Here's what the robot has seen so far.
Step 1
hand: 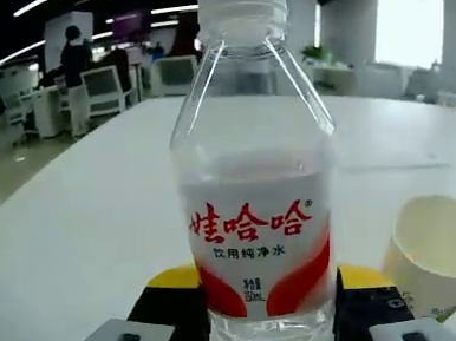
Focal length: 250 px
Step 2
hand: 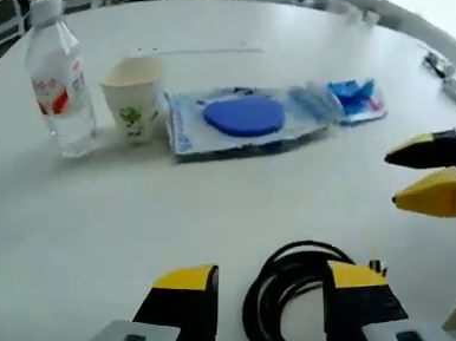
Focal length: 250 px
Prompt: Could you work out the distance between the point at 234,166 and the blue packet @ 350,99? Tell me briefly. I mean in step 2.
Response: I'd say 24.0 centimeters.

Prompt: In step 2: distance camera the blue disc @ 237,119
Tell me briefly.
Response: Looks like 30.4 centimeters.

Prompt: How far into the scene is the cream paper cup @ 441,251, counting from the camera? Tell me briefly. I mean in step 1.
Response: The camera is 10.6 centimeters from the cream paper cup @ 441,251.

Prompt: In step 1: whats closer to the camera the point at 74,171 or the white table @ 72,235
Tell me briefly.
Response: Going with the white table @ 72,235.

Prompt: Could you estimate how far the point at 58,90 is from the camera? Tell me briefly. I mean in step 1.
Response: It's 291.1 centimeters away.

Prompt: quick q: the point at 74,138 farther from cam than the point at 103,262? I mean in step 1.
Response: Yes.

